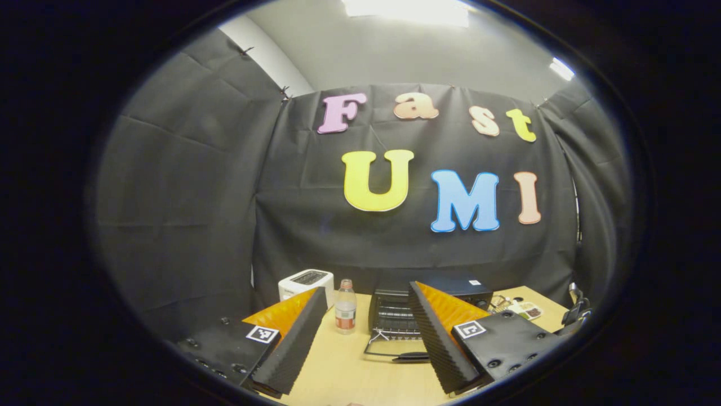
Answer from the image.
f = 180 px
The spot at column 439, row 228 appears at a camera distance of 77cm.
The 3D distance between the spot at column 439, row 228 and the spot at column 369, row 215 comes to 33cm.
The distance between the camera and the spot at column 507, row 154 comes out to 74cm.
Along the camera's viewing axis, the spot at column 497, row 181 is 74cm out.
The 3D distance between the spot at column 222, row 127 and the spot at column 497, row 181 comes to 149cm.
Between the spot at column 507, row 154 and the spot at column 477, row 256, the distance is 69cm.
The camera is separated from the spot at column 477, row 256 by 70cm.
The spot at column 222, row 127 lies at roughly 65cm from the camera.
